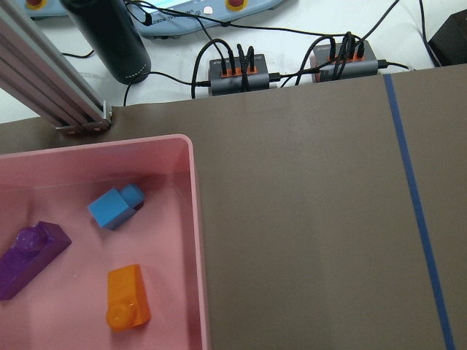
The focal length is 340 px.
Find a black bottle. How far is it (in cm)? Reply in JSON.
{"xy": [104, 22], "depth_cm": 44.5}
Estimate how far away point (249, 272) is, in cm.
39.6
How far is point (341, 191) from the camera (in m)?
0.417
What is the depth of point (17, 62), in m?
0.295
